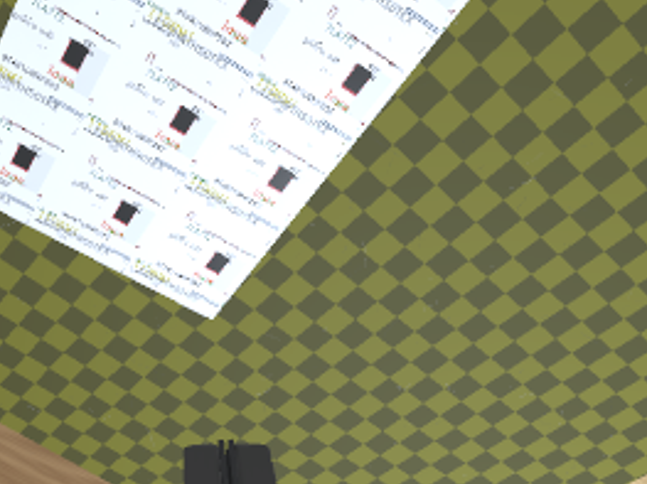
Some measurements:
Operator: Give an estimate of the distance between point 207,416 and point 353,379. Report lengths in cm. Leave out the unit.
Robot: 12
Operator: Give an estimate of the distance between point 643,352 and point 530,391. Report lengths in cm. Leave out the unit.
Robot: 8
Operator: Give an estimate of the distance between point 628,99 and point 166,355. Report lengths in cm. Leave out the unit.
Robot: 34
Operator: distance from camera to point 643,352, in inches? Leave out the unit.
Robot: 21
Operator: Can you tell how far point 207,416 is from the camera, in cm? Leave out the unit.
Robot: 51
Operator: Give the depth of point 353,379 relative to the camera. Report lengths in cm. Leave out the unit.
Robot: 51
